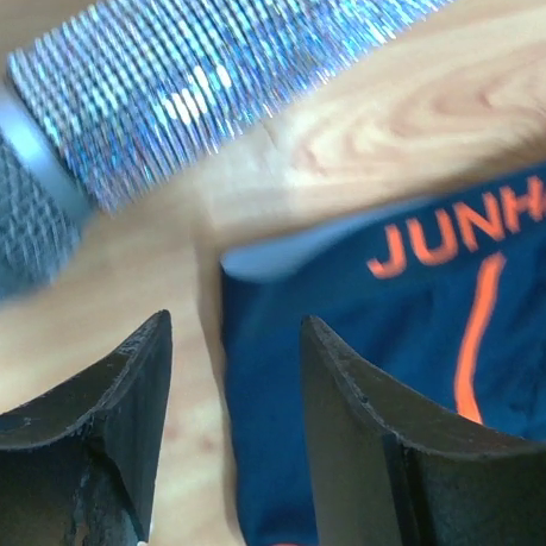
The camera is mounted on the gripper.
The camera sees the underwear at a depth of nine inches.
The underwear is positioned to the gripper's right.
